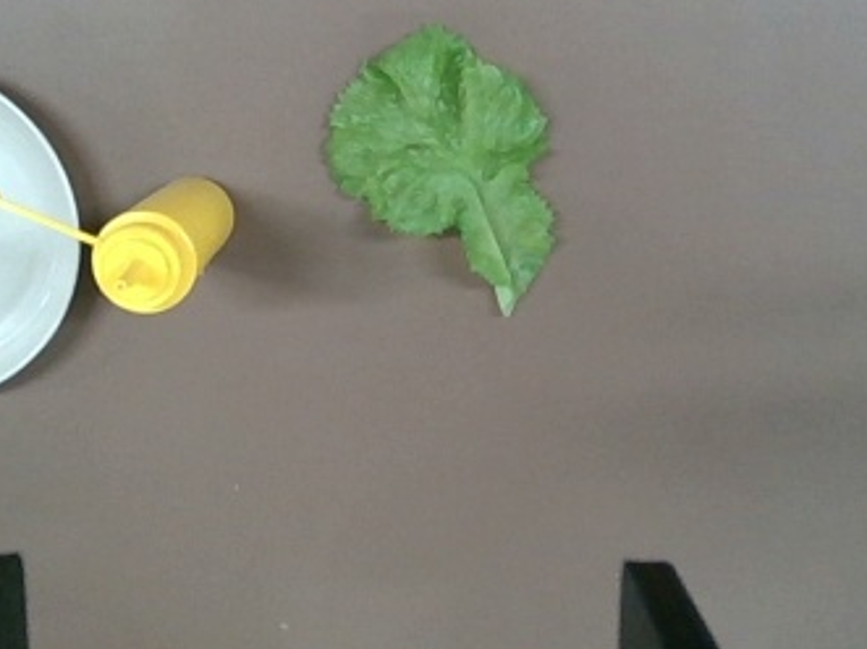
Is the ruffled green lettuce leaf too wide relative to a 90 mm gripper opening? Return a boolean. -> true
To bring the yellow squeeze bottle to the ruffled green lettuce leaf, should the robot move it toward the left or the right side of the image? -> right
